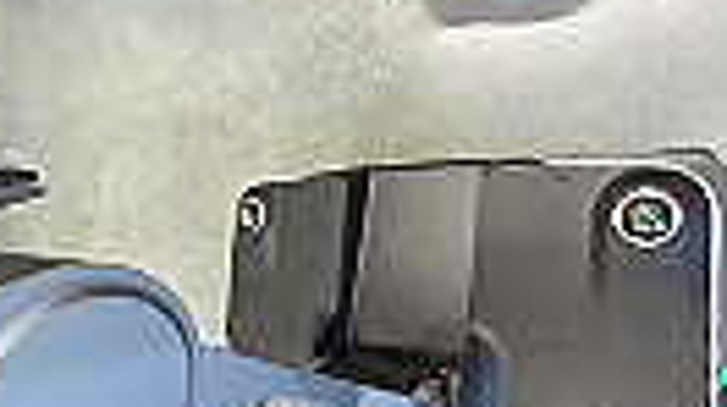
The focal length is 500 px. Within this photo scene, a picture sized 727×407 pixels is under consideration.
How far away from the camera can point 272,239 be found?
2.479 ft

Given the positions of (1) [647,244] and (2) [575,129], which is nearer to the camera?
(1) [647,244]

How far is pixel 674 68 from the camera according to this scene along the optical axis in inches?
26.79

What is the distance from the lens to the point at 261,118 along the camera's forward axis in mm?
1146

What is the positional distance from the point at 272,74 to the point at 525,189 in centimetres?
75.8

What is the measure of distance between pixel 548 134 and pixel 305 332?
0.477 metres

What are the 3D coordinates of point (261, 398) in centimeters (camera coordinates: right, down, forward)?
(-8.1, 15.6, 39.4)

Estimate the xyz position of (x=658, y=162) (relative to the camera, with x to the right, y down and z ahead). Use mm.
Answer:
(279, -39, 465)

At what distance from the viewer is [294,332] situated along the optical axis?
0.706m

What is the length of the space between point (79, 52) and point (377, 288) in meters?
1.458

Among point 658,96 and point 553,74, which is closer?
point 658,96

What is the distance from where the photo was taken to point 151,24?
1.395 meters

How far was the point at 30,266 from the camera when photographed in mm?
247

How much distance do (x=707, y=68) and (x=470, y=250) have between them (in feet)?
1.355

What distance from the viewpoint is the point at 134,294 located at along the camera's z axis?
0.267 m

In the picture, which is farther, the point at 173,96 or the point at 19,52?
the point at 19,52

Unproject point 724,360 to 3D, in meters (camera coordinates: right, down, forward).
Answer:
(0.326, 0.142, 0.434)

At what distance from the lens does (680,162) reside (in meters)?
0.467

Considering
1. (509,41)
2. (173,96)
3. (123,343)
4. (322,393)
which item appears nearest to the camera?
(123,343)

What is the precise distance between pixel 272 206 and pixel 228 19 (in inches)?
26.00

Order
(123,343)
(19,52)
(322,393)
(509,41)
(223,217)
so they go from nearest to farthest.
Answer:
(123,343), (322,393), (509,41), (223,217), (19,52)

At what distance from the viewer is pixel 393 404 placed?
46.5 cm

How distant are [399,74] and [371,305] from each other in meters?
0.460
